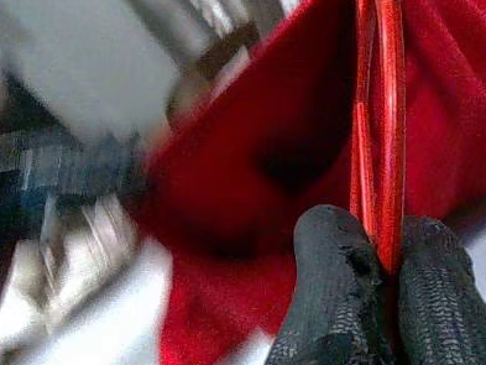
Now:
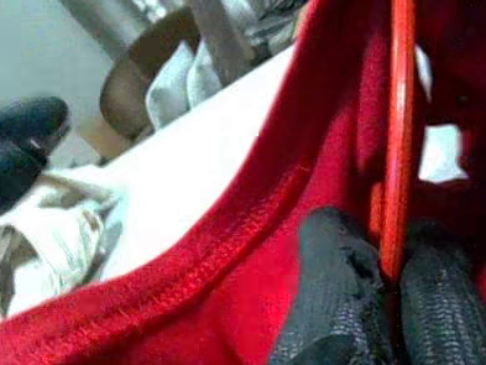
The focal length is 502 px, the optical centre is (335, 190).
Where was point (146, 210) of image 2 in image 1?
hidden
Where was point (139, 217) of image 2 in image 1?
hidden
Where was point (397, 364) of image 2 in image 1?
on the gripper
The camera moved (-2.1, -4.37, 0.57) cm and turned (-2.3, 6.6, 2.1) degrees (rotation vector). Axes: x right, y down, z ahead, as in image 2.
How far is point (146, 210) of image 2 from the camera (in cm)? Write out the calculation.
Match in image 1: hidden, so can't triangulate
Depth ~ 65.5 cm
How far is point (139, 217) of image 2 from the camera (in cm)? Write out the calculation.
Match in image 1: hidden, so can't triangulate
Depth ~ 65.8 cm
